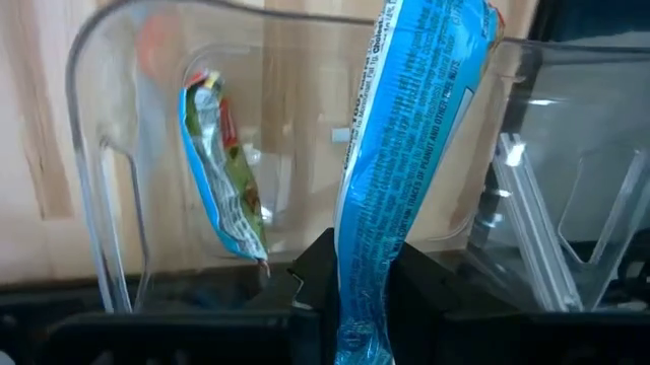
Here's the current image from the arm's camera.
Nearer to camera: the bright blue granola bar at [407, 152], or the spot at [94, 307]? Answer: the bright blue granola bar at [407, 152]
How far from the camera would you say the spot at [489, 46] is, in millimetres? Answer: 76 mm
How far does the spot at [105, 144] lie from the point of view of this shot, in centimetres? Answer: 20.1 cm
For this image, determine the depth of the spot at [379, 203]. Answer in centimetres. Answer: 8.4 cm
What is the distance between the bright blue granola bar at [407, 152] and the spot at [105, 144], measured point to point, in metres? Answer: 0.199 m
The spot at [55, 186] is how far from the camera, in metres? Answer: 0.201 m
